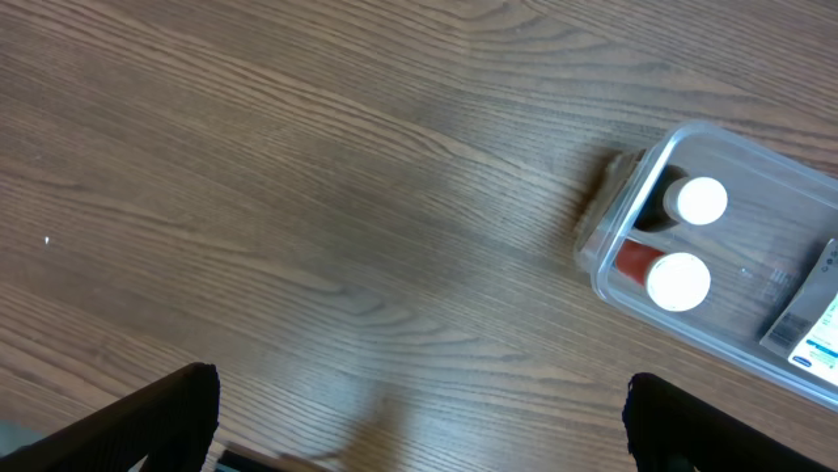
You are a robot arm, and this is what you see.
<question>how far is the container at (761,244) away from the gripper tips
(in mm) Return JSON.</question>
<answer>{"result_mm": 412}</answer>
